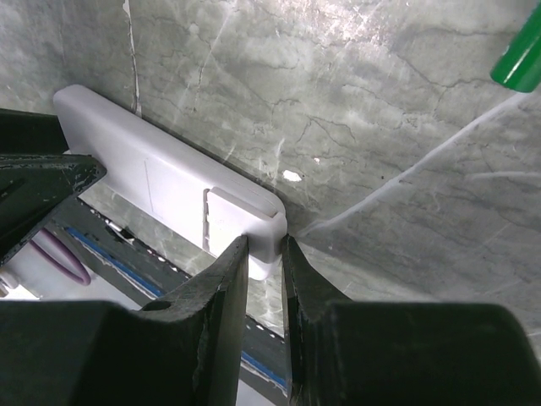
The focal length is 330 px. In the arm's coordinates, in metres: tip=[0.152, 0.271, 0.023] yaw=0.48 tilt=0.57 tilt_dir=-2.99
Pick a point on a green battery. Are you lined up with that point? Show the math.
Green battery: at (517, 71)
Where the gripper would land: (264, 242)
Offset right in the image ≈ 0.066 m
Offset up in the image ≈ 0.085 m
Image right, in the arm's axes = (cos(yaw), sin(yaw)) = (cos(0.48), sin(0.48)) = (0.887, 0.462)
Image up, in the arm's axes = (-sin(yaw), cos(yaw)) = (-0.462, 0.887)
Move = offset right × image right + offset up × image up = 0.066 × (0.887, 0.462) + 0.085 × (-0.462, 0.887) = (0.019, 0.106) m
Target = tip + move = (0.152, 0.271) + (0.019, 0.106) = (0.171, 0.377) m
Length of the move = √(0.019² + 0.106²) = 0.108 m
Lined up (within 0.02 m)? 0.108 ≥ 0.02, so no
